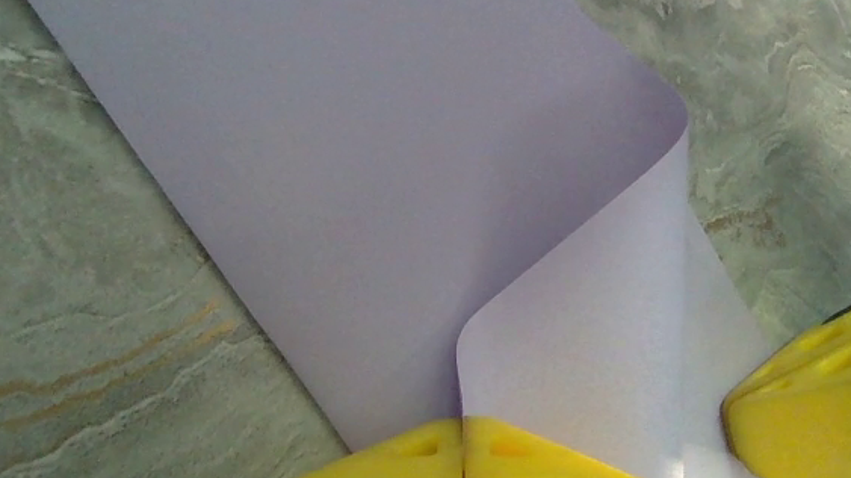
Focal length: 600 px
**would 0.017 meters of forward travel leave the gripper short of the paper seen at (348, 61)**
yes

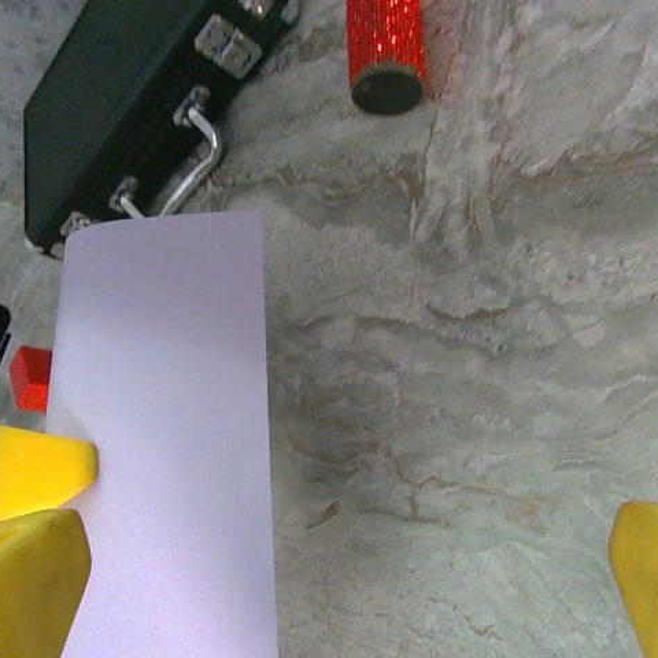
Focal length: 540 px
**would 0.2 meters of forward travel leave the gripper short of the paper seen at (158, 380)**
no

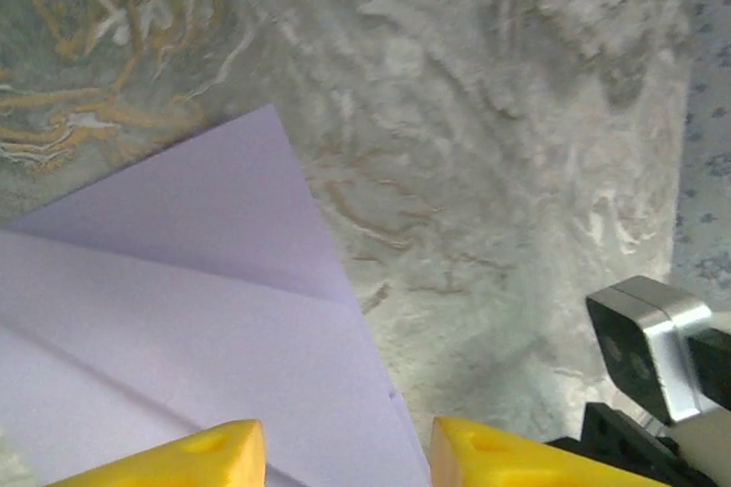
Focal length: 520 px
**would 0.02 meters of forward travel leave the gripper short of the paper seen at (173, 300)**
yes

